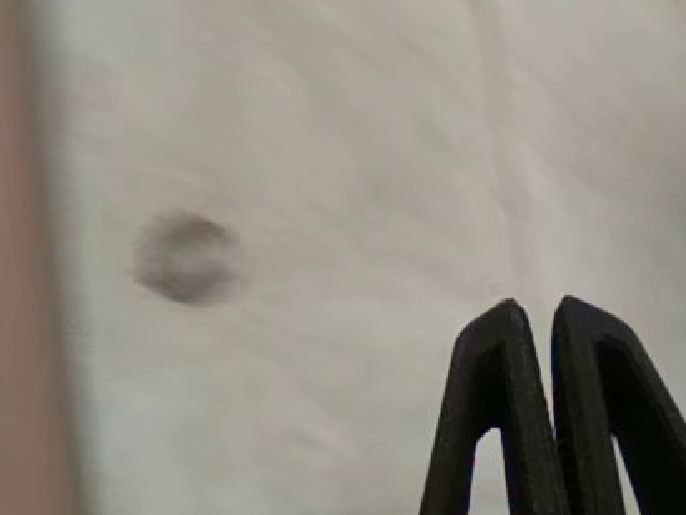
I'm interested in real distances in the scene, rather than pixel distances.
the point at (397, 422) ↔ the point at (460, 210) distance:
149 mm
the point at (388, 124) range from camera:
750 mm
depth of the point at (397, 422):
706 mm
